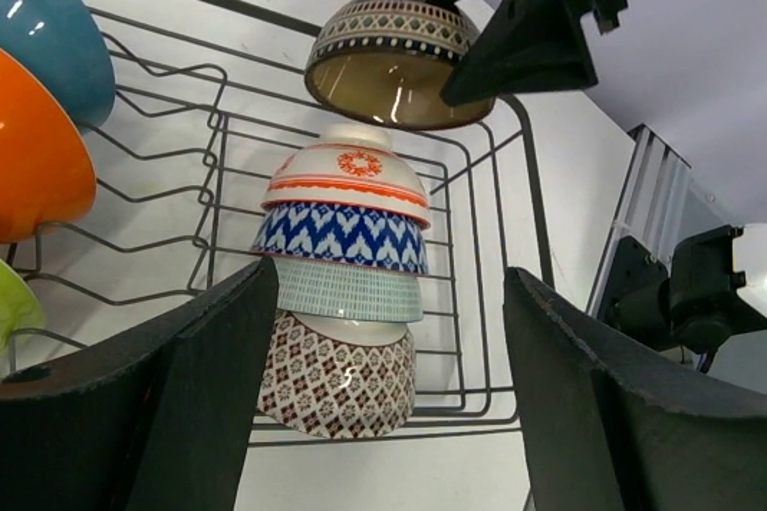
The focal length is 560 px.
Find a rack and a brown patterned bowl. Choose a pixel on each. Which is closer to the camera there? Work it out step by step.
Rack: pixel (236, 121), depth ≈ 44.1 cm
Brown patterned bowl: pixel (329, 386), depth ≈ 29.6 cm
Depths: 29.6 < 44.1
Closer to the camera: brown patterned bowl
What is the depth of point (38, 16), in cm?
26.5
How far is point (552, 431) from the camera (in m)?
0.098
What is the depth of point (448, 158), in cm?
53.8
